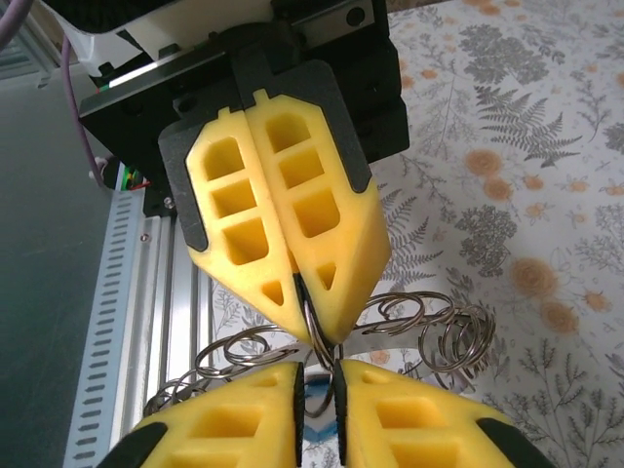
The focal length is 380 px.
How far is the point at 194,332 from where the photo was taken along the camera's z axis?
371 millimetres

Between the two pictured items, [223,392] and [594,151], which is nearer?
[223,392]

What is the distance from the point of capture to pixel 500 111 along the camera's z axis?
0.476m

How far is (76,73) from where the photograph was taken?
25.20 inches

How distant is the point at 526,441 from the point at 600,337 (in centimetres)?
33.9

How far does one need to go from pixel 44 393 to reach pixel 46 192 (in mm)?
275

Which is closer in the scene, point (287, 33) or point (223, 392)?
point (223, 392)

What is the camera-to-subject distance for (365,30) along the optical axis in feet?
0.412

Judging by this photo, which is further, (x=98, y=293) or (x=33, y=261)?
(x=33, y=261)

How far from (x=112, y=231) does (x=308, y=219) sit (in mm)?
429

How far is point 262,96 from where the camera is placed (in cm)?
10.2

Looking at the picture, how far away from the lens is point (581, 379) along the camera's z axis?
303 millimetres

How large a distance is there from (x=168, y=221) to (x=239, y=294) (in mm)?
388

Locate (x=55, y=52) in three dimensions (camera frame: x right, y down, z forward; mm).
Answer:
(-457, -319, 662)

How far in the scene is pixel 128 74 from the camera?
119 mm

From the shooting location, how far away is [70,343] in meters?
0.381

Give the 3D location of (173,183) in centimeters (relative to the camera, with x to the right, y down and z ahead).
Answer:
(-3.8, -1.3, 10.1)
